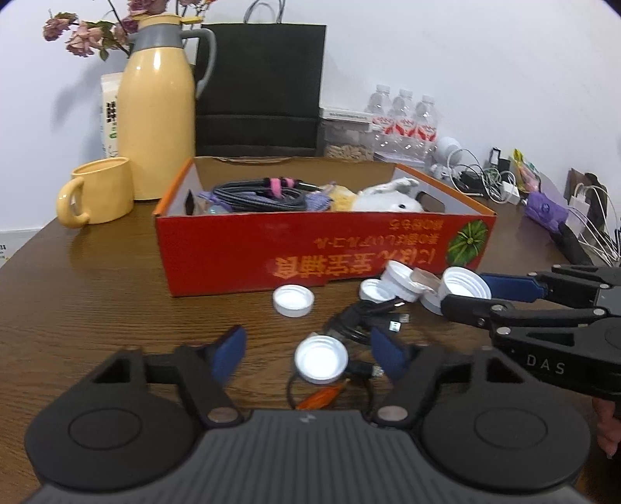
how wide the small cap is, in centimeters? About 3.2 cm.
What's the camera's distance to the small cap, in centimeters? The camera is 16.2 cm from the small cap.
